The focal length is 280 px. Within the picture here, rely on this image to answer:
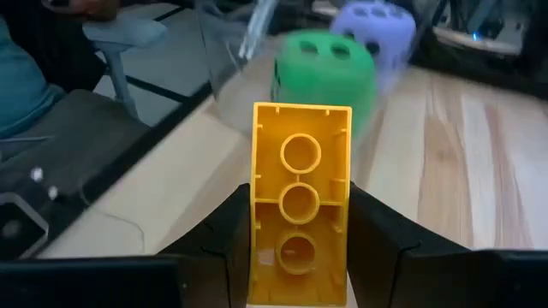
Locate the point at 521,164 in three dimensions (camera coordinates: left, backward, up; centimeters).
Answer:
(-25.1, -27.8, -1.3)

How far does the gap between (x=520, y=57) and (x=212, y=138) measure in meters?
0.427

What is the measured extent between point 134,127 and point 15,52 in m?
0.267

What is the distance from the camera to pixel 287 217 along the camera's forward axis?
89mm

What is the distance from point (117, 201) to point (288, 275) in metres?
0.176

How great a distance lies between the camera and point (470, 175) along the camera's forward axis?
0.860 feet

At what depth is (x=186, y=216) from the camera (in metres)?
0.211

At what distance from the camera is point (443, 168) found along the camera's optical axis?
0.267 meters

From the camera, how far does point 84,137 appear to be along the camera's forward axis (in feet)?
1.567

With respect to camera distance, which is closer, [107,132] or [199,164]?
[199,164]

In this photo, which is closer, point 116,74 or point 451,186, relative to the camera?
point 451,186

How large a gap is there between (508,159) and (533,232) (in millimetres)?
87

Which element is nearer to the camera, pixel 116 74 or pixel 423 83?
pixel 423 83

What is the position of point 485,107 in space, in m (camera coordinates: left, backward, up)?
(-0.267, -0.346, 0.056)

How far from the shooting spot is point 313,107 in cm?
9.6

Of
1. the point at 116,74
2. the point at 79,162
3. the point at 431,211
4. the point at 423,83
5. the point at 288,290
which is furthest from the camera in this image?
the point at 116,74

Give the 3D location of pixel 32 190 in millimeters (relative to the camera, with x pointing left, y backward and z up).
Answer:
(147, -169, -24)

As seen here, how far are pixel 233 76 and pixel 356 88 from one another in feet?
0.335

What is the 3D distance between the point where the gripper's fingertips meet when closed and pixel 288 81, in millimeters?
127

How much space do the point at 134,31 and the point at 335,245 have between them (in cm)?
62.5

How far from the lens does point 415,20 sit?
315 millimetres

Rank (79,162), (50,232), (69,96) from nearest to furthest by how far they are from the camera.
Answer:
(50,232) < (79,162) < (69,96)

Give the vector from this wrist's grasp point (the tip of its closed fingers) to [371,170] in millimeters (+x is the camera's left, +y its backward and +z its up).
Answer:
(-81, -149, 1)

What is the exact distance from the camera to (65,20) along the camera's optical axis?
550 mm

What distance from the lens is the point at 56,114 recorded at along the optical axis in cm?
51.1

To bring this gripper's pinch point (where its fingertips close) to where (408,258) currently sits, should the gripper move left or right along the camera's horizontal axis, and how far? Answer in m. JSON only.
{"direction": "right", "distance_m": 0.017}

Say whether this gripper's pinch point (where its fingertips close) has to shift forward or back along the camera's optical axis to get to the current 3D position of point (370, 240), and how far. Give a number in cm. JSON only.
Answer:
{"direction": "back", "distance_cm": 3.7}
